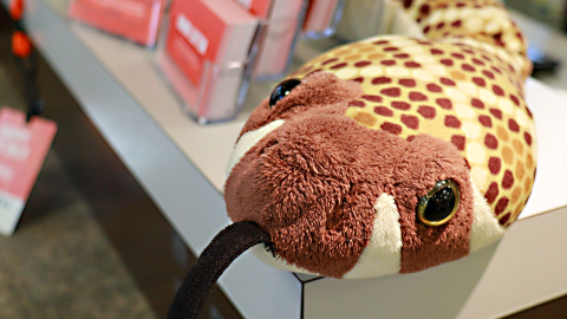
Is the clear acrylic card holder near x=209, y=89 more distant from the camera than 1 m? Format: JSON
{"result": false}

